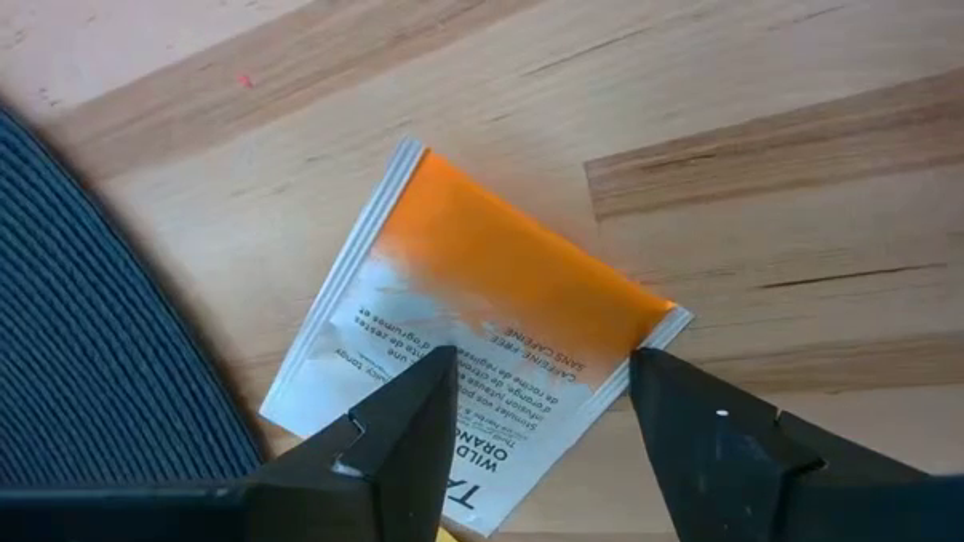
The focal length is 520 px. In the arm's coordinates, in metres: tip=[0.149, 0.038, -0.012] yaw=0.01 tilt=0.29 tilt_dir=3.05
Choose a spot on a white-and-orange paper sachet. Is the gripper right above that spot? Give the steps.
White-and-orange paper sachet: pixel (478, 346)
Where the gripper would land: (559, 373)
Offset right in the image ~ -0.017 m
Offset up in the image ~ 0.005 m
Image right, in the arm's axes = (cos(yaw), sin(yaw)) = (cos(0.01), sin(0.01)) = (1.000, 0.010)
Image up, in the arm's axes = (-sin(yaw), cos(yaw)) = (-0.010, 1.000)
Move = offset right * image right + offset up * image up = -0.017 * (1.000, 0.010) + 0.005 * (-0.010, 1.000) = (-0.017, 0.005) m
Target = tip + move = (0.149, 0.038) + (-0.017, 0.005) = (0.132, 0.043) m
Length of the move = sqrt((-0.017)**2 + 0.005**2) = 0.018 m
Lined up (within 0.02 m)? 0.018 < 0.02, so yes
